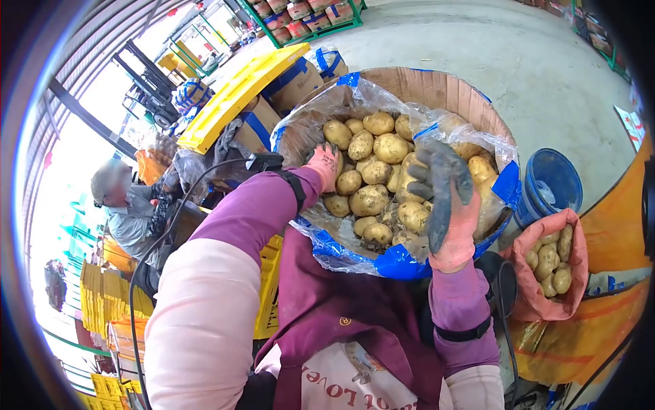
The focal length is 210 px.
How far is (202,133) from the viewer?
0.562 m

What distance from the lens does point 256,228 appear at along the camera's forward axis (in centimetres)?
24.5

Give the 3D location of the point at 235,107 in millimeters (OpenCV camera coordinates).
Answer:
(-321, -314, 549)

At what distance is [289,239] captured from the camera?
487 mm

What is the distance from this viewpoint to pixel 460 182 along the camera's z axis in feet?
0.708

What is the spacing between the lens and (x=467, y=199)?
8.15 inches

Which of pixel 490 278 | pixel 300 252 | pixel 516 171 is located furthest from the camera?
pixel 300 252

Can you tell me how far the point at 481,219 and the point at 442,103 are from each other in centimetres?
29.7

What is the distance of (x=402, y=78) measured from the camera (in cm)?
37.8

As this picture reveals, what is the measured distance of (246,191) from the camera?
27.3 cm

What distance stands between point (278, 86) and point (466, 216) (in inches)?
33.66

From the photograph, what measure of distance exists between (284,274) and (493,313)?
43.9cm

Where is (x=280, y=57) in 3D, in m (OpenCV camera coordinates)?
(-0.229, -0.594, 0.654)

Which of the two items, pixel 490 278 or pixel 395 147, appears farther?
pixel 395 147

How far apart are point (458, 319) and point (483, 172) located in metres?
0.257

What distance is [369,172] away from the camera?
1.633 ft

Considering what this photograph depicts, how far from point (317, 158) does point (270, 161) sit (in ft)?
0.478

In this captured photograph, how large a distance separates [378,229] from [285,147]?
27.4 centimetres

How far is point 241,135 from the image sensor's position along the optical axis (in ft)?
1.905

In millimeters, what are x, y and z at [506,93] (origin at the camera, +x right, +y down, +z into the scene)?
(1052, -714, 840)

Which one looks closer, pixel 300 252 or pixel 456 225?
pixel 456 225

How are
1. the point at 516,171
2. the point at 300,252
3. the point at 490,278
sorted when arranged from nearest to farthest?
1. the point at 516,171
2. the point at 490,278
3. the point at 300,252
